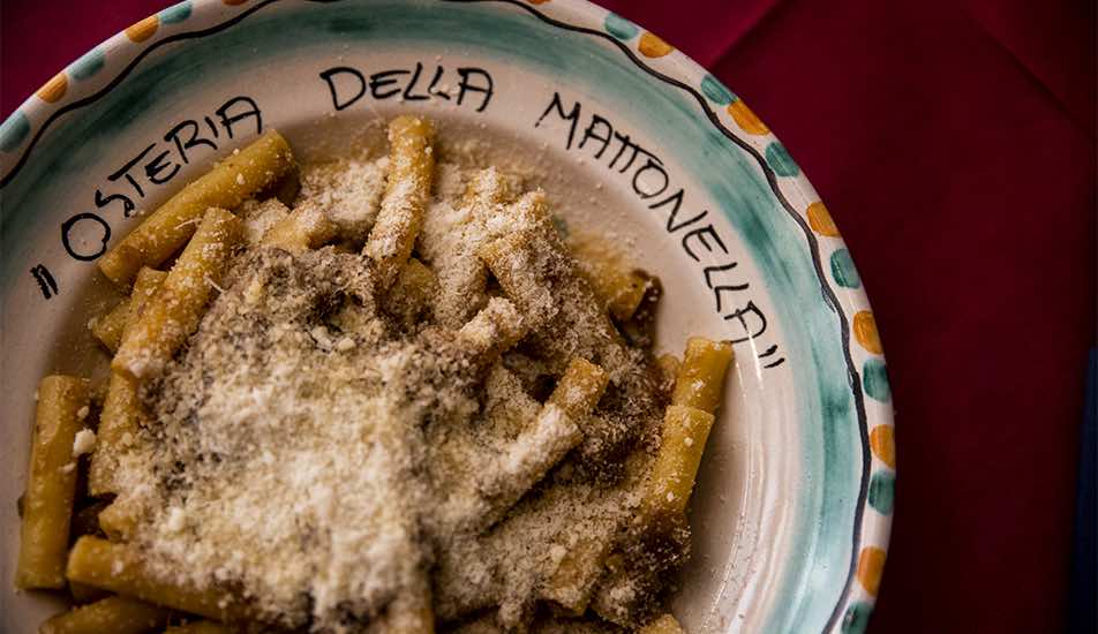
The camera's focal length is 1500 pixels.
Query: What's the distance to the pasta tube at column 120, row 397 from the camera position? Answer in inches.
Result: 14.4
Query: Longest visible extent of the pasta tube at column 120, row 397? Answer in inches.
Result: 2.2
